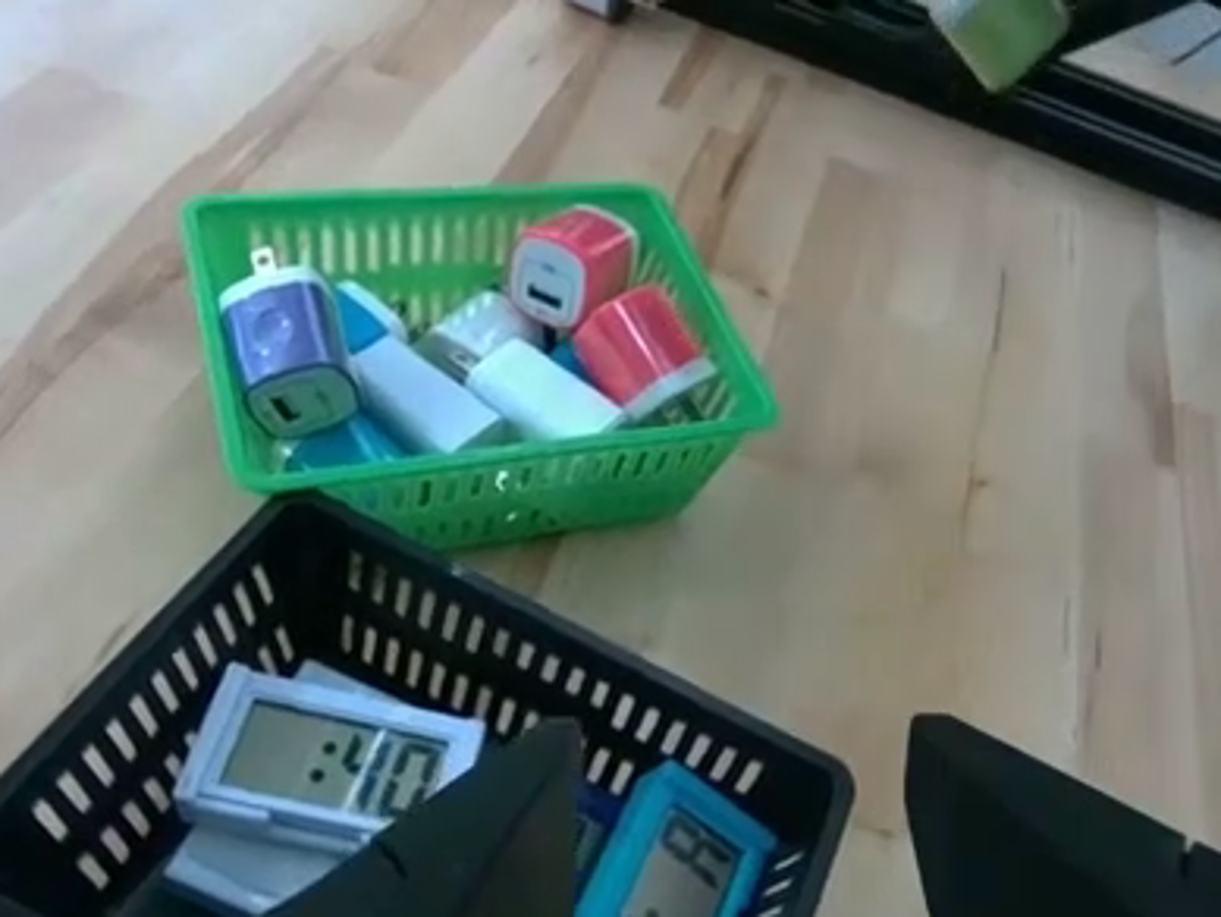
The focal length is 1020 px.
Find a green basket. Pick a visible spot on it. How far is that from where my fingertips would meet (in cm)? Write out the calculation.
Where the fingertips would meet: pixel (753, 752), depth: about 11.0 cm
Green basket: pixel (415, 240), depth: about 32.8 cm
Forward = object depth - fingertip depth = 32.8 - 11.0 = 21.8 cm
Right of the fingertips: about -8.9 cm
Down from the fingertips: about -12.7 cm
Distance = sqrt(forward^2 + right^2 + down^2) = sqrt(21.8^2 + (-8.9)^2 + (-12.7)^2) = 26.8 cm
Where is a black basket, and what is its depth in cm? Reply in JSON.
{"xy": [324, 591], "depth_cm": 26.2}
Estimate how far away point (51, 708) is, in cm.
25.7
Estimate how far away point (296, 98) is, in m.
0.427
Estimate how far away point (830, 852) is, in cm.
22.6
